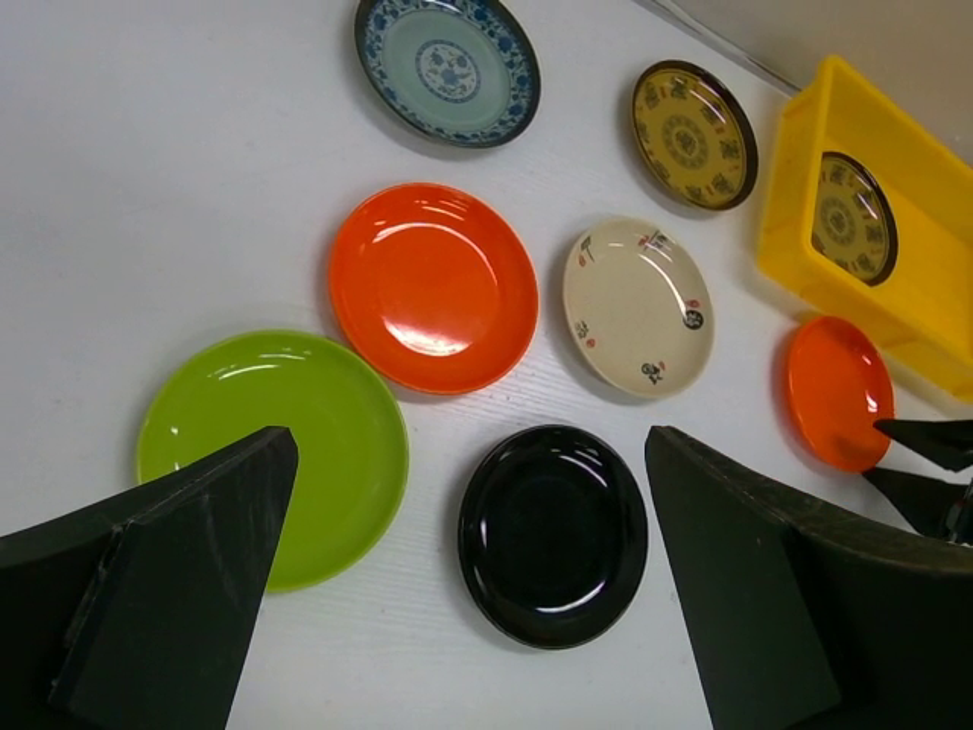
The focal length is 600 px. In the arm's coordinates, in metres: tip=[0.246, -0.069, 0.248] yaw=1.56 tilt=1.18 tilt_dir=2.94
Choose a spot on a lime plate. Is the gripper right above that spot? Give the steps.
Lime plate: pixel (335, 457)
Where the gripper would land: (321, 488)
Error right in the picture ≈ 0.008 m
Error up in the picture ≈ 0.019 m
Picture right, in the arm's axes = (cos(yaw), sin(yaw)) = (cos(1.56), sin(1.56)) = (0.011, 1.000)
Picture up, in the arm's axes = (-sin(yaw), cos(yaw)) = (-1.000, 0.011)
Move = error right × picture right + error up × picture up = 0.008 × (0.011, 1.000) + 0.019 × (-1.000, 0.011) = (-0.019, 0.008) m
New position = tip + move = (0.246, -0.069) + (-0.019, 0.008) = (0.227, -0.061) m
Length of the move = √((-0.019)² + 0.008²) = 0.021 m
Lined up (within 0.02 m)? 0.021 ≥ 0.02, so no
